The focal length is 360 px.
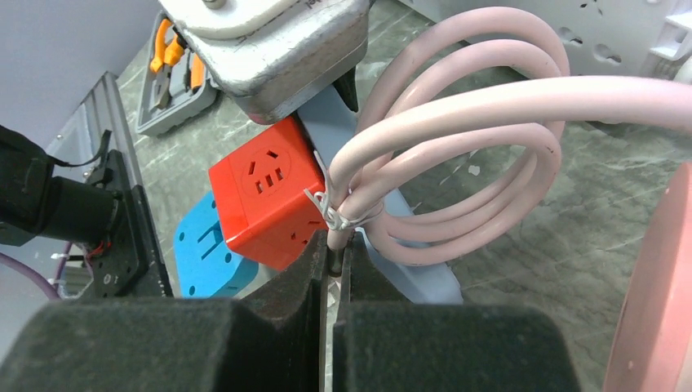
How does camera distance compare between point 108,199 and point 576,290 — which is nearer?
point 576,290

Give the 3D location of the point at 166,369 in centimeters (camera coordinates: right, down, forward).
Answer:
(-1.6, 1.5, 3.0)

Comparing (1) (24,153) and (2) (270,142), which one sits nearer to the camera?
(2) (270,142)

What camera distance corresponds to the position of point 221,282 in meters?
0.200

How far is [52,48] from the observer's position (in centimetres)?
50.6

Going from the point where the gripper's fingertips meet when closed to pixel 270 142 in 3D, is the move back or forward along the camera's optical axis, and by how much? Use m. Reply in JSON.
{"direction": "forward", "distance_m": 0.045}

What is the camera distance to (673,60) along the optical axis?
142 mm

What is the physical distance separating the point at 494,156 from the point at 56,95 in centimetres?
65.7

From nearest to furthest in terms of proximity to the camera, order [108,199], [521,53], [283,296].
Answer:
[283,296], [521,53], [108,199]

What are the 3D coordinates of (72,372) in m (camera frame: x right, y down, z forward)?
(-0.024, 0.015, 0.030)

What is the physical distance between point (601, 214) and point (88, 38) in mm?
664

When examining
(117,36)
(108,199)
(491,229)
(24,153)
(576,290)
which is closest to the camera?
(491,229)

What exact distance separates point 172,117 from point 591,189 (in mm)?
382

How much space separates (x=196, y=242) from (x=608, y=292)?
22.5cm

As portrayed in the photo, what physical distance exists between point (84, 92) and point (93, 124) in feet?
0.275

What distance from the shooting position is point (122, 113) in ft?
1.614

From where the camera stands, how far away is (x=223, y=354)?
32mm

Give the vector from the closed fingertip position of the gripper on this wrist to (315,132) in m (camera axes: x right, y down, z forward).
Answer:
(-0.015, -0.052, 0.045)

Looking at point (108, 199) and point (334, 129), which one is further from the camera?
point (108, 199)

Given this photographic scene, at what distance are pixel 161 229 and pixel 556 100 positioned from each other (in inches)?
14.79

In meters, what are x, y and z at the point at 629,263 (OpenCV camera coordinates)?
(0.128, 0.032, 0.161)

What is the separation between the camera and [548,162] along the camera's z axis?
116 millimetres

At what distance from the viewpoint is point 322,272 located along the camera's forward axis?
9.7cm

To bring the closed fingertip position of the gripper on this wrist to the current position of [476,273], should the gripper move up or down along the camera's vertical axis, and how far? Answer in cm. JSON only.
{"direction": "down", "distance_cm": 2.4}

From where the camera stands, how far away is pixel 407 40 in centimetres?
27.1

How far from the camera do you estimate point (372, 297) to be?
0.260ft

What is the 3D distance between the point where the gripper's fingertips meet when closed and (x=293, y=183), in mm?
43
